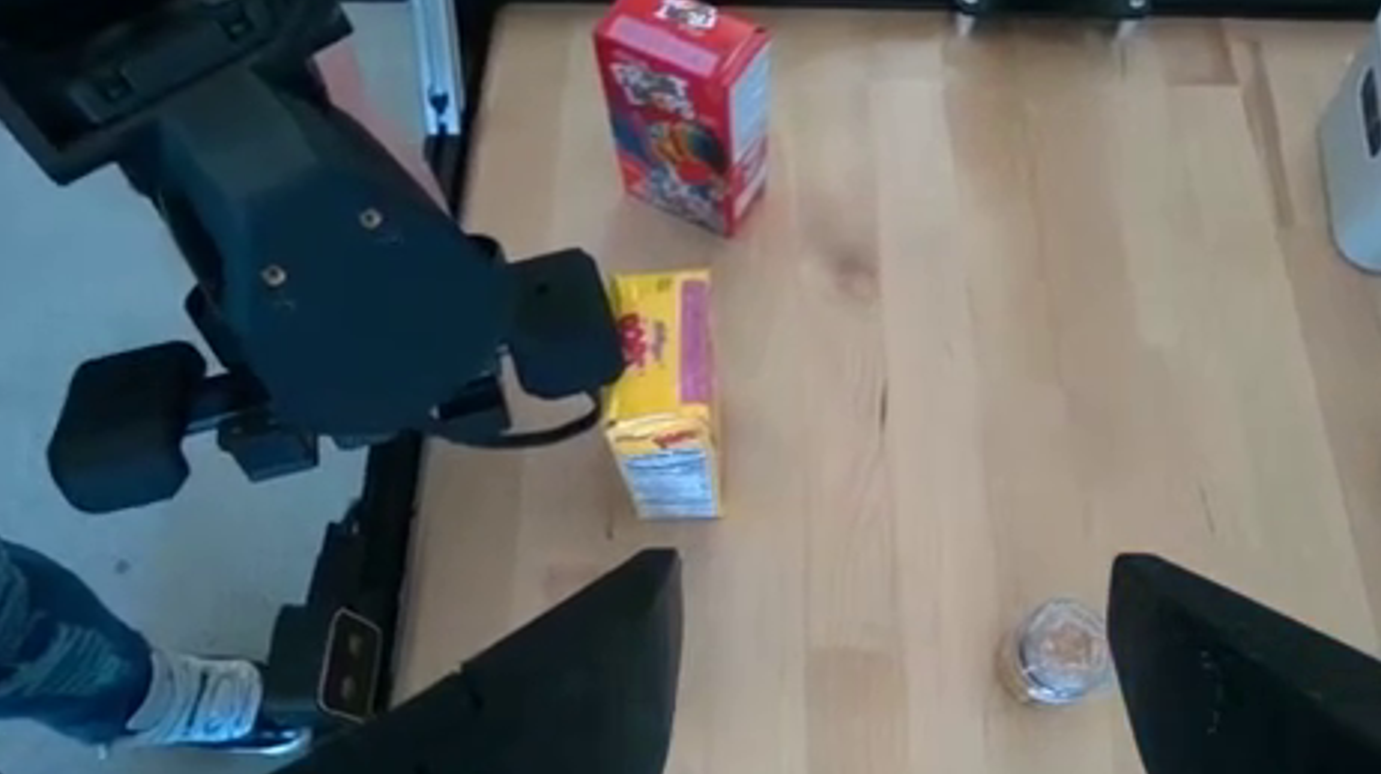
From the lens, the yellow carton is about 374 mm away.
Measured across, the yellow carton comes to 41 mm.
